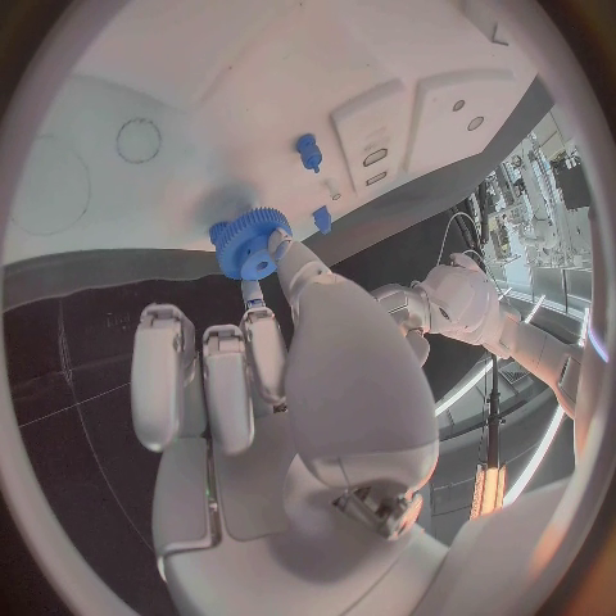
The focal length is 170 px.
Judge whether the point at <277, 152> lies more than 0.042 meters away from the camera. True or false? true
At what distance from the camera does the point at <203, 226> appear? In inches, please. 5.5 inches
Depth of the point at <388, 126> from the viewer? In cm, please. 9.4 centimeters
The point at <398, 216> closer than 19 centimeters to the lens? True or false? false
